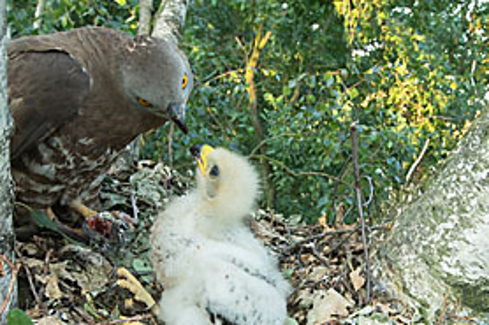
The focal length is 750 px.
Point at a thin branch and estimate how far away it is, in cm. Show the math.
Pixel: (361, 216)
Opposite edges: (352, 125), (368, 303)
Size in the image = √((368 - 352)² + (303 - 125)²) = 179 px
Physical size ≈ 20.6 cm
Distance from the camera = focal length × physical size / size in the image = 750 × 20.6 / 179 = 86.3 cm
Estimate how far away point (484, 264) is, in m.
0.803
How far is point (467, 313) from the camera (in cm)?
82.0
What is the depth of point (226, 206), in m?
1.053
